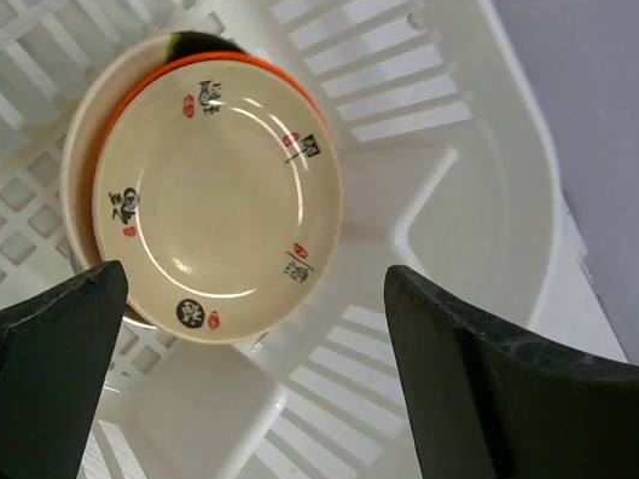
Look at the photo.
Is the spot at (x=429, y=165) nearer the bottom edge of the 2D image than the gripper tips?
no
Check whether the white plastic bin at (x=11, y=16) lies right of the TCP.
no
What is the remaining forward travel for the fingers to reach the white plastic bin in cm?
17.6 cm
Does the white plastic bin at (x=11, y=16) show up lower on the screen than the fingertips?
no
